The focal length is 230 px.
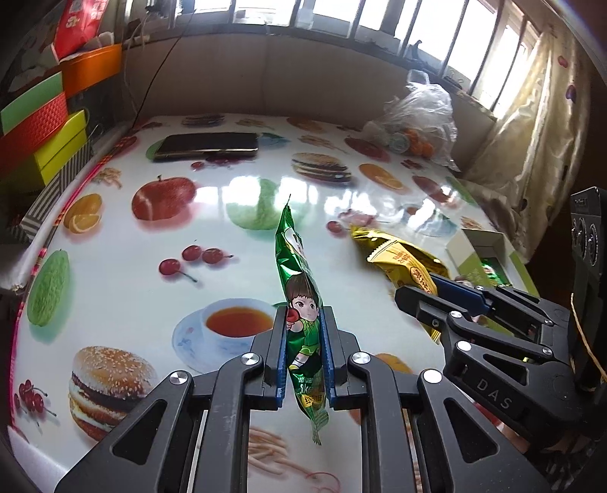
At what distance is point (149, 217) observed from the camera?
8.32 inches

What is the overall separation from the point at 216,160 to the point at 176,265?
0.589ft

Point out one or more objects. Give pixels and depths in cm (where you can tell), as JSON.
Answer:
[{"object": "curtain", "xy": [531, 132]}, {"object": "green Milo snack packet", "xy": [300, 300], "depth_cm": 10.4}]

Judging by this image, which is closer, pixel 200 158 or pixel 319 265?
pixel 319 265

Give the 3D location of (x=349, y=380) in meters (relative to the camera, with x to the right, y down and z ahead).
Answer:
(0.017, 0.044, 0.072)

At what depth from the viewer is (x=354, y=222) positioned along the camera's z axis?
266mm

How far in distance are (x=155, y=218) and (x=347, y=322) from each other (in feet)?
0.712

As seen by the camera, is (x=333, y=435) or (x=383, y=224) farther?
(x=383, y=224)

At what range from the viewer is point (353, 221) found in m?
0.267

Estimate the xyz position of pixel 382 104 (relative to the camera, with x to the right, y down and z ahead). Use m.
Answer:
(0.203, -0.377, 0.474)

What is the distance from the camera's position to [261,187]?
0.895ft

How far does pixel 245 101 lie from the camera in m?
0.435

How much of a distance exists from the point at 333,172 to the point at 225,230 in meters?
0.190

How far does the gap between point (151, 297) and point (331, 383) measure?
6.41 inches

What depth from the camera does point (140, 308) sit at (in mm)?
154

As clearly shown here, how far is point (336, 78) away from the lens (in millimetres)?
423

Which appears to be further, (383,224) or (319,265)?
(383,224)

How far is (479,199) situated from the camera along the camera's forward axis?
1.815 feet
